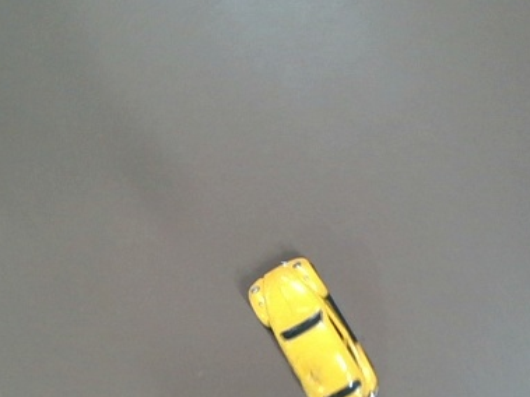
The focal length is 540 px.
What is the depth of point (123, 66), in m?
0.355
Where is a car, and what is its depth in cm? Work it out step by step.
Pixel: (315, 337)
Edge pixels: (287, 357), (344, 322)
Apparent size = √((344 - 287)² + (357 - 322)²) = 67 px
Real size ≈ 4.3 cm
Distance = focal length × real size / apparent size = 540 × 4.3 / 67 = 34.7 cm
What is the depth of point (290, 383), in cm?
37.4
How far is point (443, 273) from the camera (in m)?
0.355
